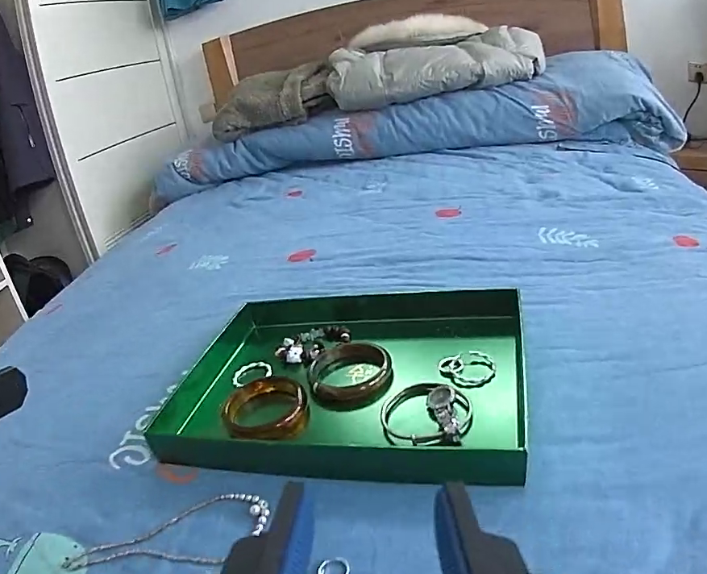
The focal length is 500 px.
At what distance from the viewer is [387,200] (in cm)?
94.1

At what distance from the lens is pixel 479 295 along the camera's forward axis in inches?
18.81

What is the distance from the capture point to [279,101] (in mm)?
1365

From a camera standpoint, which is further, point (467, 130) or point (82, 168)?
point (82, 168)

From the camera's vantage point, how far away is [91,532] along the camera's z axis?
1.064 feet

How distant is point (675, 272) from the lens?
0.51 m

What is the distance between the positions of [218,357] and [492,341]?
271 millimetres

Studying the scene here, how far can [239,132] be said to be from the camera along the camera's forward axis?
4.659 feet

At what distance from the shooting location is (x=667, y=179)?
34.69 inches

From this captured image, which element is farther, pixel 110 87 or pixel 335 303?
pixel 110 87

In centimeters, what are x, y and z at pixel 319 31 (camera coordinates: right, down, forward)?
(-13.2, -96.0, 167.5)

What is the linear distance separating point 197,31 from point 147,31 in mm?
219

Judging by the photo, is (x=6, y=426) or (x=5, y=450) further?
(x=6, y=426)

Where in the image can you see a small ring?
(334, 572)

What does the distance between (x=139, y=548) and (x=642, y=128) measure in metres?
1.42

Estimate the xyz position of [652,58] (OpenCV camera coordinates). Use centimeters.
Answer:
(105.8, -88.6, 143.2)

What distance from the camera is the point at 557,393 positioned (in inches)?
14.46

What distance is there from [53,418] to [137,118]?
157.1cm
